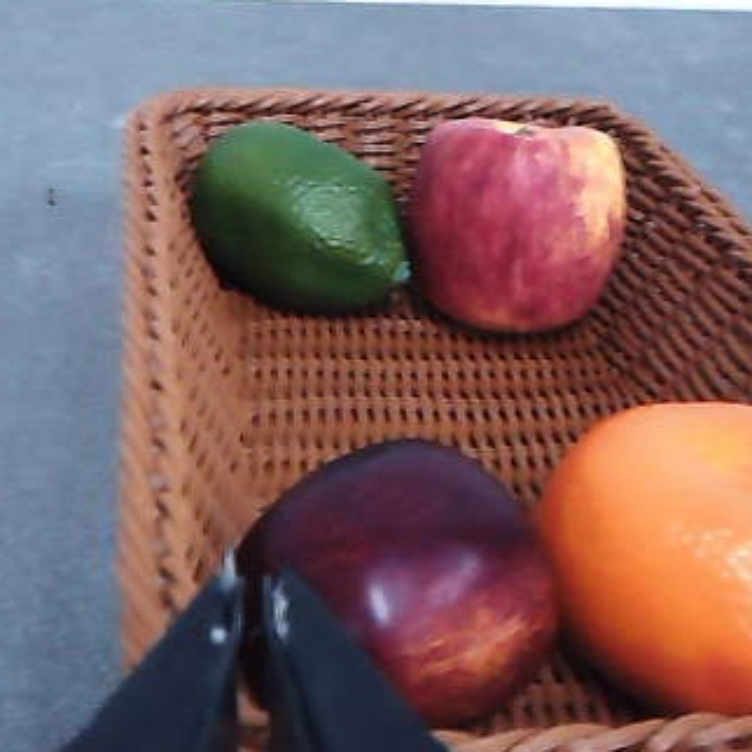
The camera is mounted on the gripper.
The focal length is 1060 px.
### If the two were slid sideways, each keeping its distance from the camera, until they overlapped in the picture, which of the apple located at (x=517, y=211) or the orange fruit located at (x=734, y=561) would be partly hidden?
the apple

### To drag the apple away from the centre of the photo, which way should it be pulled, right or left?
right

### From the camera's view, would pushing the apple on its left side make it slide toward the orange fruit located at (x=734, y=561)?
yes

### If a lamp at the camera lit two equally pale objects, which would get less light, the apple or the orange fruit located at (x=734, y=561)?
the apple

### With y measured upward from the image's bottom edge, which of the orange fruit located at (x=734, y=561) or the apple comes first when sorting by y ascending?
the orange fruit

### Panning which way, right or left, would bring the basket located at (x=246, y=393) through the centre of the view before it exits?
left

